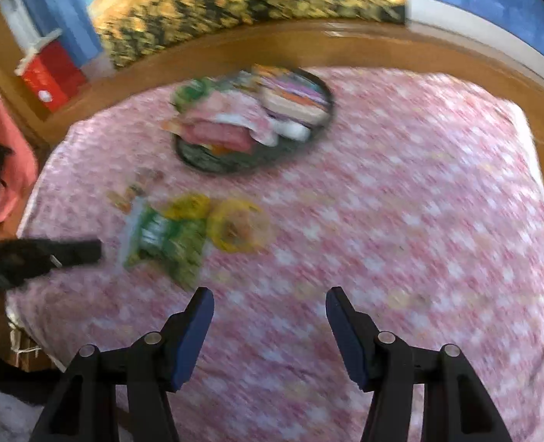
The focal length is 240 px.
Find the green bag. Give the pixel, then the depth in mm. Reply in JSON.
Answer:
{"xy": [166, 237], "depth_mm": 158}

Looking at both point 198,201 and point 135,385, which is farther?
point 198,201

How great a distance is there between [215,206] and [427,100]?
253mm

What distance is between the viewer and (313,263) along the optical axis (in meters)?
0.15

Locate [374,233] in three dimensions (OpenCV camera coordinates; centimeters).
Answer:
(6.9, 0.8, 14.9)

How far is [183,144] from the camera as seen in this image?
0.760 feet

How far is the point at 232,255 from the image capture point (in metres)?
0.17

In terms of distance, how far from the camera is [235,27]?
0.804ft

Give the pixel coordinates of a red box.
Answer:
(52, 75)

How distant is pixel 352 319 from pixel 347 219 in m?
0.09

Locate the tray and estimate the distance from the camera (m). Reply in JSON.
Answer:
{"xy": [200, 156], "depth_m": 0.223}

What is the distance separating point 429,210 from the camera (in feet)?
0.48

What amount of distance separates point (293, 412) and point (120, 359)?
0.09 m

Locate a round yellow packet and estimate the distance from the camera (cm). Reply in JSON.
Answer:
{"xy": [239, 224], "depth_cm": 17.6}

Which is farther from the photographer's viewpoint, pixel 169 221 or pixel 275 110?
pixel 275 110

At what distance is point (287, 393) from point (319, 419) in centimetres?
2.4

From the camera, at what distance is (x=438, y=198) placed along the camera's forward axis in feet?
0.49

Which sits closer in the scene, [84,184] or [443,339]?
[443,339]

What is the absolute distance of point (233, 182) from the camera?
199 millimetres

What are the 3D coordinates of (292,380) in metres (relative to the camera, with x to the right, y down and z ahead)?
(0.012, 0.091, 0.112)

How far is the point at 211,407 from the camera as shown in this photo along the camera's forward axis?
0.335 feet
